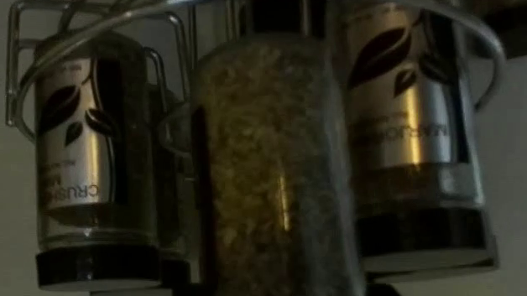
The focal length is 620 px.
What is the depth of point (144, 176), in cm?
22.0
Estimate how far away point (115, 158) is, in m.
0.21
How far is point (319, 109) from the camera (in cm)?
16.0
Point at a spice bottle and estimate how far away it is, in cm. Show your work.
Position in the image: (94, 141)
Edges: (36, 165), (151, 159)
Size in pixels = √((151 - 36)² + (165 - 159)²) = 115 px
True size ≈ 4.0 cm
Distance from the camera = focal length · true size / size in pixels = 620 · 4.0 / 115 = 21.6 cm
